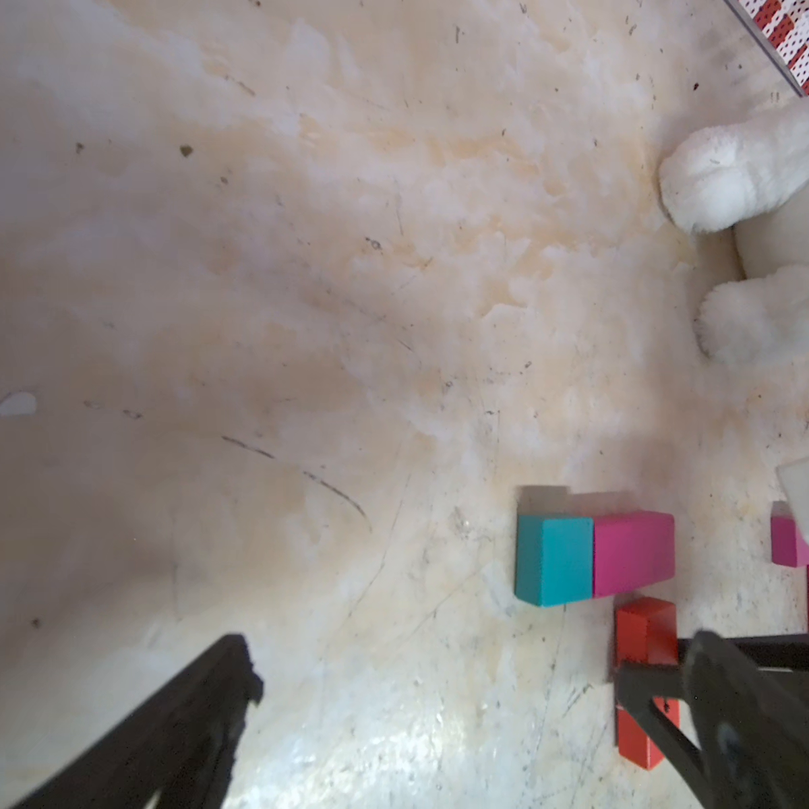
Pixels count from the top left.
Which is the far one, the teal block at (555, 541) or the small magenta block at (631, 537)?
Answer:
the small magenta block
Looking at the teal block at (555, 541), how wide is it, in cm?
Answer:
3.1 cm
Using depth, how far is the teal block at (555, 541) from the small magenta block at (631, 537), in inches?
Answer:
1.9 in
